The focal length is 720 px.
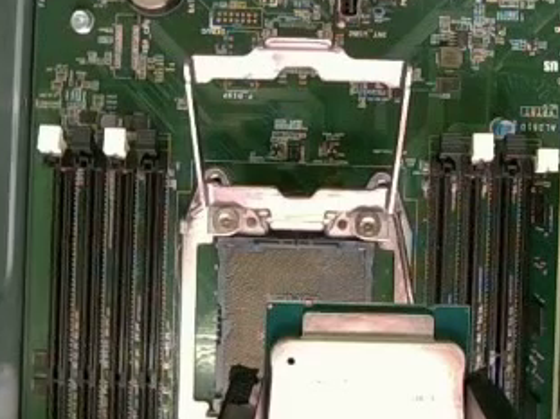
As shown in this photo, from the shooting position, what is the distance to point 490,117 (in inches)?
9.27

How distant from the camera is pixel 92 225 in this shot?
24.1 centimetres

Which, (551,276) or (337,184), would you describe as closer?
(551,276)

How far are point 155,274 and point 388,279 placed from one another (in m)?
0.08

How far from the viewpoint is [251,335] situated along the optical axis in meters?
0.24

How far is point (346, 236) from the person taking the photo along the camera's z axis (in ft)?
0.78

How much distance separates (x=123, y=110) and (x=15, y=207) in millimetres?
47

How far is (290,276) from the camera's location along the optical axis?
0.24 meters

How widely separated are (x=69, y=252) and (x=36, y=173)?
0.093 feet

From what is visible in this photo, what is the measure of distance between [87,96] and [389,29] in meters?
0.10

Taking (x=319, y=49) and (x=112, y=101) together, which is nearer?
(x=319, y=49)

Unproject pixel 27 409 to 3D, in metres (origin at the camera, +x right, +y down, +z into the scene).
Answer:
(-0.084, 0.067, 0.249)

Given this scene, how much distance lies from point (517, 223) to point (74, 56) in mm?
158

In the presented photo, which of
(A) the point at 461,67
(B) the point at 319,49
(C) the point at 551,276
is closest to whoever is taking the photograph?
(B) the point at 319,49

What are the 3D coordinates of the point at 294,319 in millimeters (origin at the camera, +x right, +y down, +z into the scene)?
(3, 23, 155)

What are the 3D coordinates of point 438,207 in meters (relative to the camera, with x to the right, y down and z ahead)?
(0.053, -0.001, 0.236)

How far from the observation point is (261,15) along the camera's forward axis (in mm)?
236

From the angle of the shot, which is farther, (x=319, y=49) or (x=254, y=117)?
(x=254, y=117)

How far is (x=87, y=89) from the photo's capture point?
0.24 meters

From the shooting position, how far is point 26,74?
23.9cm

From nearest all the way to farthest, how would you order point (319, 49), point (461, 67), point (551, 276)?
1. point (319, 49)
2. point (551, 276)
3. point (461, 67)

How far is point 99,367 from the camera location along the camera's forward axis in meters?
0.25

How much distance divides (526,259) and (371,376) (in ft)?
0.34
